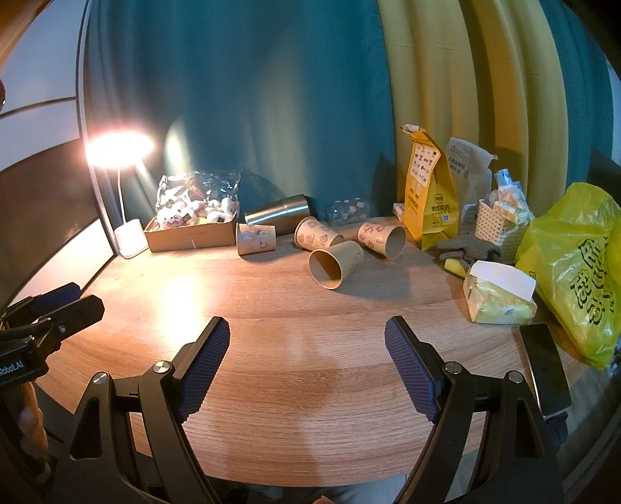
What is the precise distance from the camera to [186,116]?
1.548 feet

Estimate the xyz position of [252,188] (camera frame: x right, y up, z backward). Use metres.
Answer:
(-0.150, 0.180, -0.628)

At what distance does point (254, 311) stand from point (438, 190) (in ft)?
1.353

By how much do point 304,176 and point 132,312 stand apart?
0.506m

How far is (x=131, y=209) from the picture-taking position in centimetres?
56.6

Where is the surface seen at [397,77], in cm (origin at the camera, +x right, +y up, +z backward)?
(22.6, 44.5, -45.1)

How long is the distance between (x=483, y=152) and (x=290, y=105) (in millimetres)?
460

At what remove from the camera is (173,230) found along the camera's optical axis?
0.518 meters

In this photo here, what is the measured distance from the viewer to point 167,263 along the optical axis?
1.652 ft

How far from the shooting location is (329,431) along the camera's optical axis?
0.202m

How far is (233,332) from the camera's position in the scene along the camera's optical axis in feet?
1.087

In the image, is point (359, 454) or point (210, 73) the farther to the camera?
point (210, 73)

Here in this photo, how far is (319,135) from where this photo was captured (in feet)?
1.764

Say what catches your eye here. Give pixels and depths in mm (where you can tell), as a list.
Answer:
- yellow plastic bag [574, 271]
- shallow cardboard box [193, 232]: 529 mm
- dark phone [545, 368]
- steel tumbler [278, 215]: 554 mm
- tissue pack [500, 298]: 263 mm
- yellow paper bag [429, 193]: 419 mm

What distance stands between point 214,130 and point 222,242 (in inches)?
11.29

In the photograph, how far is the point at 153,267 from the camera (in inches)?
19.31

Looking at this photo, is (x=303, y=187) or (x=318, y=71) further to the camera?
(x=303, y=187)

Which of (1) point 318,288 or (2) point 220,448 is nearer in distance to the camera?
(2) point 220,448
